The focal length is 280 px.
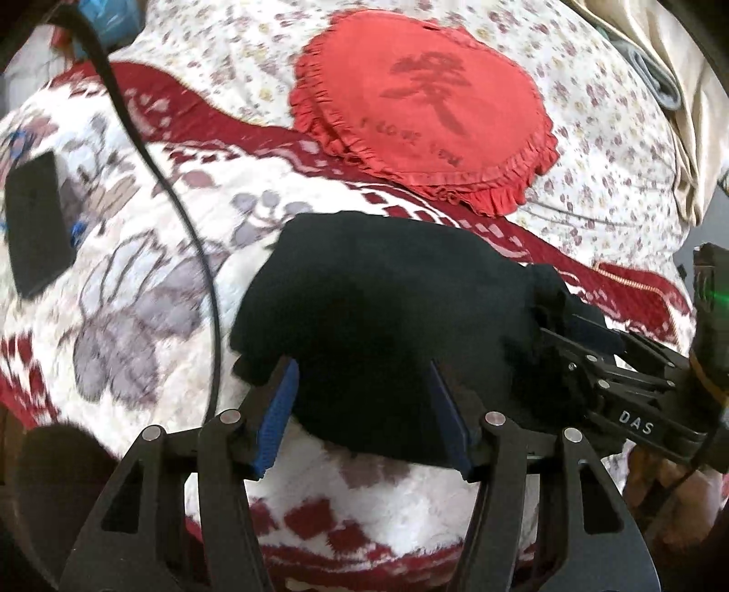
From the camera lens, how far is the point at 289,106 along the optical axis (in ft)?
1.211

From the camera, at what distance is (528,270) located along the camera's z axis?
0.236 m

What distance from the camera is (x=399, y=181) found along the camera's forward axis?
1.024 ft

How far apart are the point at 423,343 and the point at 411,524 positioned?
0.408 feet

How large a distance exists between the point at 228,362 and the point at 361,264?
0.329 ft

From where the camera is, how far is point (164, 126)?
26.1 cm

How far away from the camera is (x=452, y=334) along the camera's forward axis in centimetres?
17.2

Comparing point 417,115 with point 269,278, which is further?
point 417,115

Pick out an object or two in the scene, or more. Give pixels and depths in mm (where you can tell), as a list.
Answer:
- red round ruffled cushion [433,100]: 281 mm
- red-and-white blanket [137,283]: 150 mm
- black cable [187,218]
- black pants [387,296]: 165 mm
- black phone [37,228]

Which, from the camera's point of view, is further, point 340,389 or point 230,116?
point 230,116

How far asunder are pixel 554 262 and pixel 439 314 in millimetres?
311

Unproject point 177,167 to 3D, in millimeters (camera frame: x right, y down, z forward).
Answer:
(-206, -147, 241)

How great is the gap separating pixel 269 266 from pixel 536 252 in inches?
14.34

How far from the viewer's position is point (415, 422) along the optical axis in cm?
14.6

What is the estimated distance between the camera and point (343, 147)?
1.046 ft

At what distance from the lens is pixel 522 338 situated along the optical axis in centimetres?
19.3

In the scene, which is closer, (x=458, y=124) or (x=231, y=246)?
(x=231, y=246)

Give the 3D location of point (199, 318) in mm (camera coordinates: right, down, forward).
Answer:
(-102, 13, 156)
